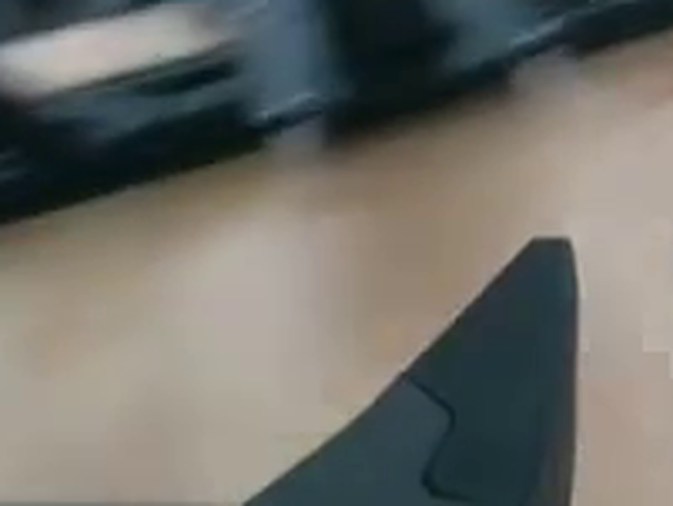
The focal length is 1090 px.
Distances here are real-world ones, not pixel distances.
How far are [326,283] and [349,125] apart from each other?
0.347 ft

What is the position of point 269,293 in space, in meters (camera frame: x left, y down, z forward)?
(0.022, 0.013, 0.403)

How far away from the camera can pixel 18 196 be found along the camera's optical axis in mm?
483

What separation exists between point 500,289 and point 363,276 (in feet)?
1.008

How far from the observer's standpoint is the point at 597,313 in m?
0.351

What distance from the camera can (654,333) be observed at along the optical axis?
337 mm

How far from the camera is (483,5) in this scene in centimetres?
49.4

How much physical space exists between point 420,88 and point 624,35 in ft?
0.354

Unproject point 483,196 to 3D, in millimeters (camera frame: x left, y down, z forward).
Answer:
(-59, -22, 424)

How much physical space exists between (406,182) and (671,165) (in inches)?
4.20

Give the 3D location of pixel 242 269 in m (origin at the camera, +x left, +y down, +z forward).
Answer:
(0.033, 0.005, 0.419)

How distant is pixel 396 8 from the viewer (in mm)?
459

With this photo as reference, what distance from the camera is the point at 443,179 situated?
43.9cm

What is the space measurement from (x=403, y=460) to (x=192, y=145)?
1.415ft

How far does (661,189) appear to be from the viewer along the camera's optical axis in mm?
399

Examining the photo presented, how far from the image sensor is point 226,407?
0.359 metres

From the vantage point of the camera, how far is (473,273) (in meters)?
0.385
